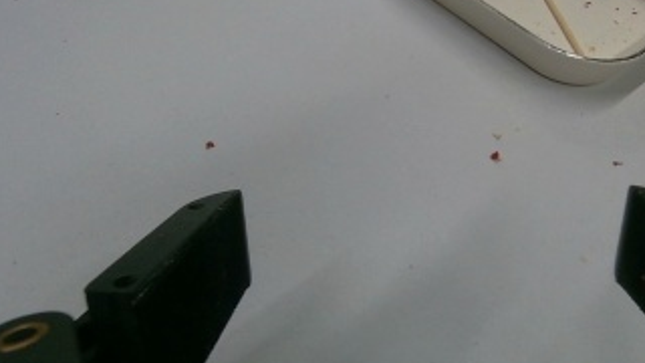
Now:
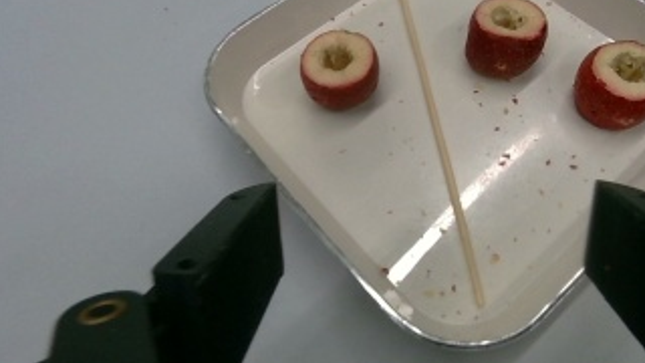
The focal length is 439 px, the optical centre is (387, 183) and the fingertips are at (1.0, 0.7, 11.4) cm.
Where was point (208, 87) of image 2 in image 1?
out of view
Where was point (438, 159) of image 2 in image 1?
out of view
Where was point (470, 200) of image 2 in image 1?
[568, 16]
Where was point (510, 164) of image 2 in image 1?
[592, 6]
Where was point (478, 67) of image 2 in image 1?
out of view
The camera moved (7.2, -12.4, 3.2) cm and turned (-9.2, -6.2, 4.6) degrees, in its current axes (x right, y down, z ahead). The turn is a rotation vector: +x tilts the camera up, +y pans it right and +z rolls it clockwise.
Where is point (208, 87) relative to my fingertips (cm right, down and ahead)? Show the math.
Match in image 1: out of view, so can't triangulate
Depth by eye ≈ 15.7 cm
Right of the camera = (x - centre x) × depth / focal length = (208 - 387) × 15.7 / 439 = -6.4 cm
Down from the camera = (y - centre y) × depth / focal length = (87 - 183) × 15.7 / 439 = -3.4 cm
Offset = (right, down, depth) - fingertips = (-6.4, -3.4, 15.7) - (1.0, 0.7, 11.4) = (-7.4, -4.1, 4.3) cm
If I closed now, would that point be between the fingertips? no
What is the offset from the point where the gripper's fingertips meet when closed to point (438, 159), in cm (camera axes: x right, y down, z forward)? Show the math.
Match in image 1: out of view, so can't triangulate
Depth by eye ≈ 15.9 cm
Right of the camera = (x - centre x) × depth / focal length = (438 - 387) × 15.9 / 439 = 1.8 cm
Down from the camera = (y - centre y) × depth / focal length = (159 - 183) × 15.9 / 439 = -0.9 cm
Offset = (right, down, depth) - fingertips = (1.8, -0.9, 15.9) - (1.0, 0.7, 11.4) = (0.8, -1.6, 4.5) cm
If I closed now, would that point be between the fingertips? no
